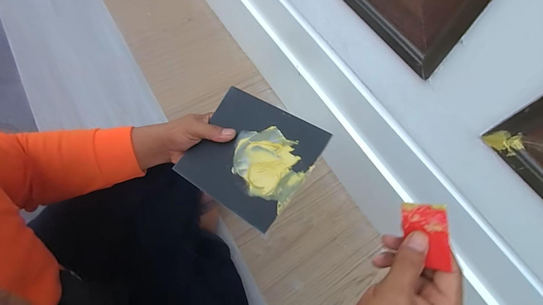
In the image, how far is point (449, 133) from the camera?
39.3 cm

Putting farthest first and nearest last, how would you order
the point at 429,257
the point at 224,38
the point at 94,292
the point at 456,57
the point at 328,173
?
the point at 224,38 > the point at 328,173 > the point at 94,292 > the point at 456,57 > the point at 429,257

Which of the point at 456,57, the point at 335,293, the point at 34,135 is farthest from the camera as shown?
the point at 335,293

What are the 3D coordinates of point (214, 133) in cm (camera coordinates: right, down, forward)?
(-7.9, -2.6, 39.8)

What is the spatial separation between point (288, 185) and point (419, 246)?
158mm

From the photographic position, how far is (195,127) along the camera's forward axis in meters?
0.393

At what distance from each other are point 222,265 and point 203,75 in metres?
0.576

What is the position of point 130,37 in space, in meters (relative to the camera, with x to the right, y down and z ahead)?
(-0.458, -0.374, 0.934)

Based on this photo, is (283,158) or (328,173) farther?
(328,173)

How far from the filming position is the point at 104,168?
0.425 metres

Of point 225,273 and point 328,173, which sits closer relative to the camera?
point 225,273

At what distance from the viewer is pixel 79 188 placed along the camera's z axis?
42.2 centimetres

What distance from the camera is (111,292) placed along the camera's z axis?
18.03 inches

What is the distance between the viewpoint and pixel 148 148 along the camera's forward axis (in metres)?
0.429

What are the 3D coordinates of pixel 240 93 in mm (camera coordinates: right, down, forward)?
(-46, -88, 428)

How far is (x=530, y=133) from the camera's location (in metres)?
0.306

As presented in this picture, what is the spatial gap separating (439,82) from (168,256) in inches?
19.73

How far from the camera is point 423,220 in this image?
273mm

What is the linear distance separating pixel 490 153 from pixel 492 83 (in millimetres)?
91

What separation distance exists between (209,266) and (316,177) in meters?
0.339

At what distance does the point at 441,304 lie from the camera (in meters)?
0.247

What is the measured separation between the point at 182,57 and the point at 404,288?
85.2cm

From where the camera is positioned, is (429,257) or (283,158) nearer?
(429,257)
